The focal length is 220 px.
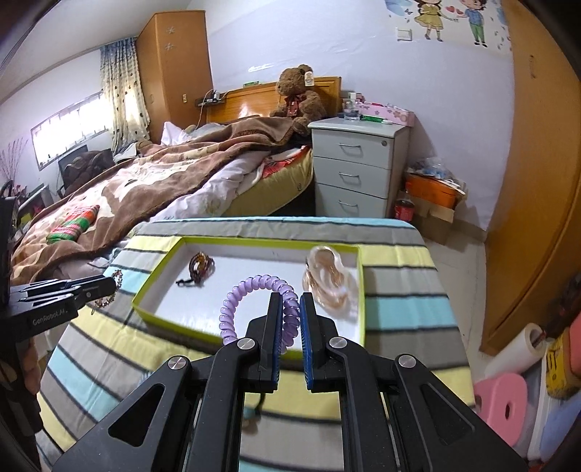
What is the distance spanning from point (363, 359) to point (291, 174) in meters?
0.993

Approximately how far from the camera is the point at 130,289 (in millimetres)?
293

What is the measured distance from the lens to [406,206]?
3.132 ft

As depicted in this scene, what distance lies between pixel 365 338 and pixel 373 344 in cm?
1.1

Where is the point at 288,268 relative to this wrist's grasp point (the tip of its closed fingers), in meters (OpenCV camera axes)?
(-0.002, -0.003, 0.179)

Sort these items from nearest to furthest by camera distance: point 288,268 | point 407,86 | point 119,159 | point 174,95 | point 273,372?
point 273,372, point 288,268, point 407,86, point 174,95, point 119,159

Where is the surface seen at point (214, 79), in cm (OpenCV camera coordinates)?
(-76.4, -168.3, 173.5)

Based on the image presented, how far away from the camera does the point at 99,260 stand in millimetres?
456

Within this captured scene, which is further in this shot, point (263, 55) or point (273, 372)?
point (263, 55)

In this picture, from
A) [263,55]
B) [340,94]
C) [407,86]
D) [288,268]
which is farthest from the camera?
[263,55]

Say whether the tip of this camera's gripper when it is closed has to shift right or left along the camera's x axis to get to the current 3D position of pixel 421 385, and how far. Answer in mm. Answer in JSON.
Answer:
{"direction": "right", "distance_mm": 41}

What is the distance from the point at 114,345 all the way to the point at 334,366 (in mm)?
303

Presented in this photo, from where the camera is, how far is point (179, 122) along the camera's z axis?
1740mm

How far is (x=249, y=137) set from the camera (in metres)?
0.975

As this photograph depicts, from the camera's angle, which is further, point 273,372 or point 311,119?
point 311,119

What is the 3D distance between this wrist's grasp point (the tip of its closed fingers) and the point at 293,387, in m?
0.112

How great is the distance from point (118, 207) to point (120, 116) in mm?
2111

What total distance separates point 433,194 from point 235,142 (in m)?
1.026

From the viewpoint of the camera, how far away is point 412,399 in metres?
0.046

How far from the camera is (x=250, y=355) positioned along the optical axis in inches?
2.84

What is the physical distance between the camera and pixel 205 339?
0.218m

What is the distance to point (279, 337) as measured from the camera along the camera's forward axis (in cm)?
8.5

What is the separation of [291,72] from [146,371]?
4.427 feet

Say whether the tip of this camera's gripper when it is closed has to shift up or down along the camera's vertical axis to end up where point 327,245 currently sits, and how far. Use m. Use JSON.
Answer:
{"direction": "up", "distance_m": 0.035}

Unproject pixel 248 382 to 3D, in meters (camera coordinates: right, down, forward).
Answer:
(-0.013, 0.046, 0.063)

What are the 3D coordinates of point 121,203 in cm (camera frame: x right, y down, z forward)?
(-65.4, -15.9, 68.4)
